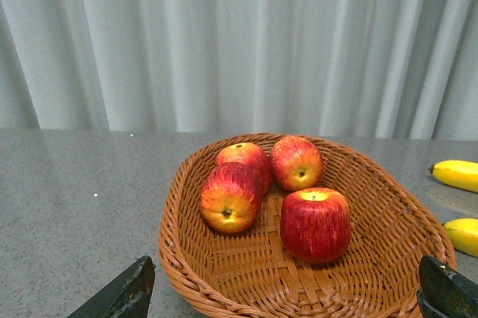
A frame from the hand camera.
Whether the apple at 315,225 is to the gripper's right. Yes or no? yes
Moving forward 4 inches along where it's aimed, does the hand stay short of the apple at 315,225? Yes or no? yes
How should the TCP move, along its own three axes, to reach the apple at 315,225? right: 1.7 inches, down: 3.5 inches, forward: 5.6 inches
